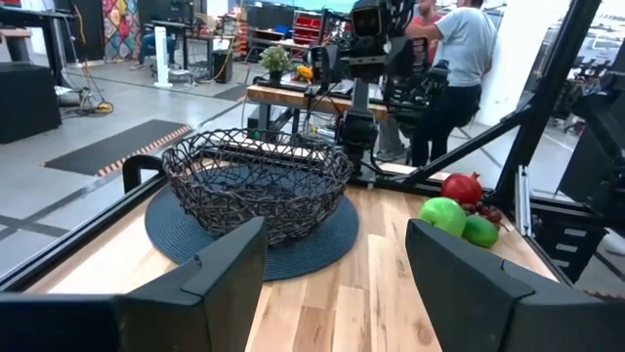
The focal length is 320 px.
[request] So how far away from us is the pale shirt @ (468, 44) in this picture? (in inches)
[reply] 81.9 in or so.
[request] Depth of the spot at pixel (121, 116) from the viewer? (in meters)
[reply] I'd say 3.523 m.
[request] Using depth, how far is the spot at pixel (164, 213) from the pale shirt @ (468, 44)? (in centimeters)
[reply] That's roughly 221.5 cm.
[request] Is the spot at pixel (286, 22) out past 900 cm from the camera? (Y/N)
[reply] N
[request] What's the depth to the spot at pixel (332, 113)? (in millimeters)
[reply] 1733 mm, roughly.
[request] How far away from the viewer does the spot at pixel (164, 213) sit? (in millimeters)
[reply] Close to 537 mm.
